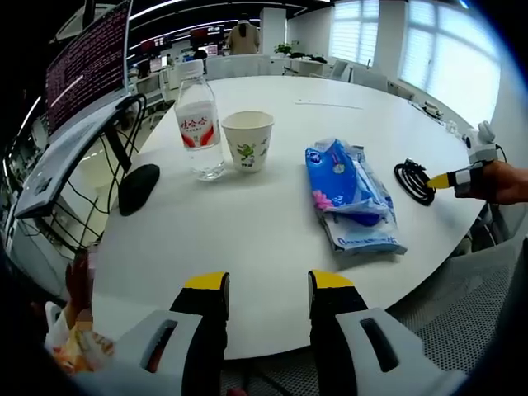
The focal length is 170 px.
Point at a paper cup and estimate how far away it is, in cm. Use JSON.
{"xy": [247, 140], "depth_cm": 21.9}
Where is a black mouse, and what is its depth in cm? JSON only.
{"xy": [139, 188], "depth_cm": 21.8}
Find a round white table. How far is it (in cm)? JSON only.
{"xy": [272, 239], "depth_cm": 19.5}
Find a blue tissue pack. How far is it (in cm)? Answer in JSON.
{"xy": [351, 194], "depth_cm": 20.0}
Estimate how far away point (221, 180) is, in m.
0.259
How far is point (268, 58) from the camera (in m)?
0.927
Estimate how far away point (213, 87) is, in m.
0.715
